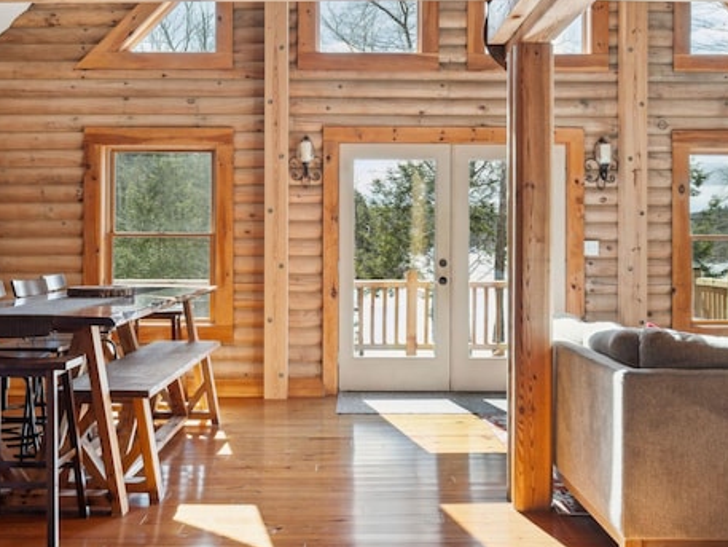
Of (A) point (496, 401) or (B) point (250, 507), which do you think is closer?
(B) point (250, 507)

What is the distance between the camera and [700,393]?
103 inches

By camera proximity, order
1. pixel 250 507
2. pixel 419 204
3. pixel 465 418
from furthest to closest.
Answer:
pixel 419 204 > pixel 465 418 > pixel 250 507

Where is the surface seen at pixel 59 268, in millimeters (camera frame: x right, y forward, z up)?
(-2540, 5984, 40)

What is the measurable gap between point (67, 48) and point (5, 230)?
1.60 meters

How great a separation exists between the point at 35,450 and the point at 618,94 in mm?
5132

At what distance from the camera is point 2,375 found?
9.71ft

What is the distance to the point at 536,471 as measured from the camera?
342cm

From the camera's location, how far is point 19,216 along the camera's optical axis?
5965mm

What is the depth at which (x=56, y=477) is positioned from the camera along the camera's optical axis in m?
3.00

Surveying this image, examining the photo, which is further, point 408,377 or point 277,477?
point 408,377

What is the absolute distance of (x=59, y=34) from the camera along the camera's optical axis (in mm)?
5970

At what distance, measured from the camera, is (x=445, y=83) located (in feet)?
20.0

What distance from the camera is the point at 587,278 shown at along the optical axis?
619 centimetres

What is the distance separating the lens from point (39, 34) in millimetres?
5957

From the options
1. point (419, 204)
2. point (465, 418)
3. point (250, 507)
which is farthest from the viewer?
point (419, 204)

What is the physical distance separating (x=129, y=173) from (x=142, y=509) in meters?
3.50

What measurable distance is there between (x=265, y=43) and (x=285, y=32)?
0.19 metres

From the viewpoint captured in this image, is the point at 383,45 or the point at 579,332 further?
the point at 383,45

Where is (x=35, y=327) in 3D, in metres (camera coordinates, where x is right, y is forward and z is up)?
(-1.36, 2.96, -0.22)

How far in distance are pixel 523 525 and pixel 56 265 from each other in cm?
444

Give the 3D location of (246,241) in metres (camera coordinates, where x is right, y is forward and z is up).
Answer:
(-0.98, 6.02, 0.27)

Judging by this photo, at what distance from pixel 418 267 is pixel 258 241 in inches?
53.6
